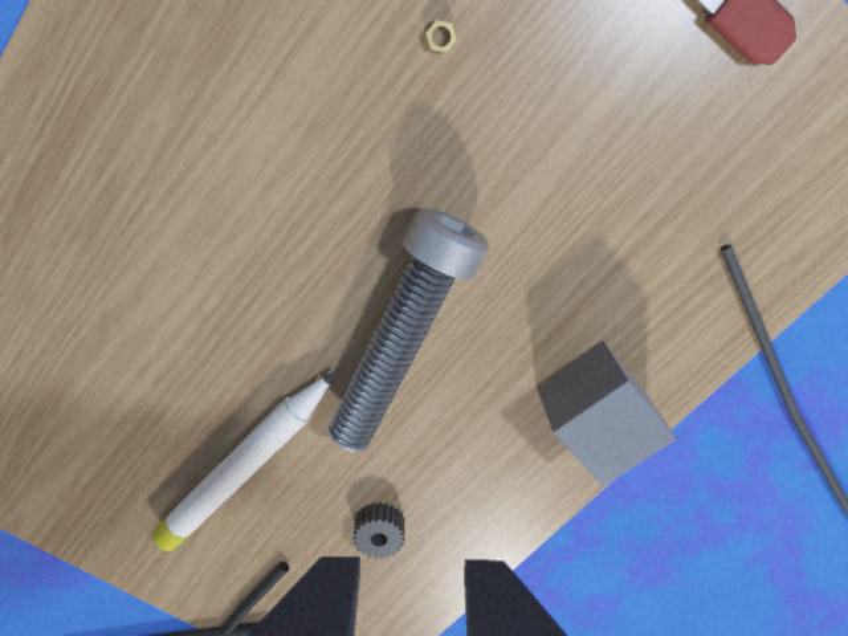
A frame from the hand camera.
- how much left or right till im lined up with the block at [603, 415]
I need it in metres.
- Right by 0.074 m
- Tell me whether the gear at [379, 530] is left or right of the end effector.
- Left
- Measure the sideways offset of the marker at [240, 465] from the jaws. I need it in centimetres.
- Left by 8.0 cm
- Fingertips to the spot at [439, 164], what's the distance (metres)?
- 0.159 m
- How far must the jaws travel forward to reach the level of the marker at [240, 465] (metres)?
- 0.131 m
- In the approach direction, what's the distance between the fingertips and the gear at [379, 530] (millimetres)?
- 134 mm
